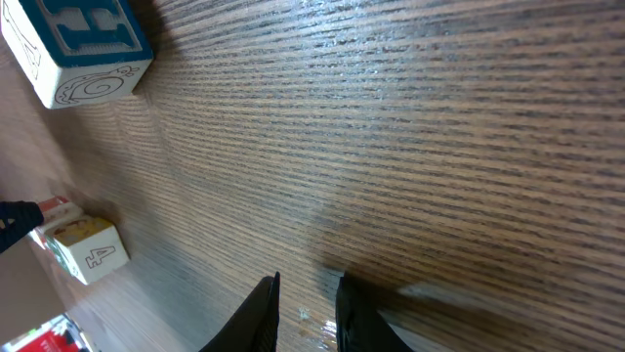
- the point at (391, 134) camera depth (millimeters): 68
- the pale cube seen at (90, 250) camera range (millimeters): 203
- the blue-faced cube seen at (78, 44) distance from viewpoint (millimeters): 92
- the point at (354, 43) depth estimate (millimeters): 64
